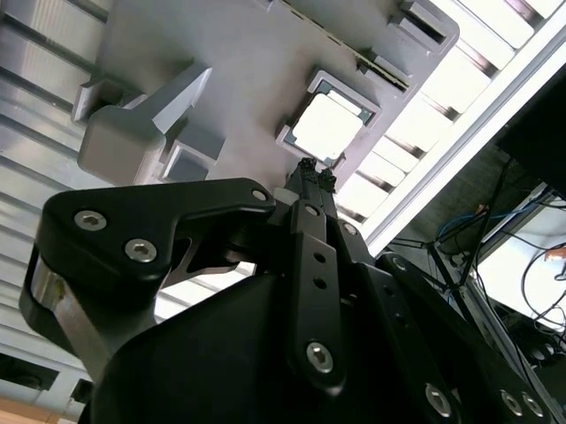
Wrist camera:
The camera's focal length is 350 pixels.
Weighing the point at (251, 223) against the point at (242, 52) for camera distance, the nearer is the point at (251, 223).
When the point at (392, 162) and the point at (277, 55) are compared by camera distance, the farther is the point at (392, 162).
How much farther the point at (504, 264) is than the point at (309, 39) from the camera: 1047 mm.
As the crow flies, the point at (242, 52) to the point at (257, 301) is 220 mm.
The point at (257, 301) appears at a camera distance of 80 mm.
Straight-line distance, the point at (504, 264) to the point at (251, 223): 1465 mm.
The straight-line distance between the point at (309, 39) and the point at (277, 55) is 25 mm.
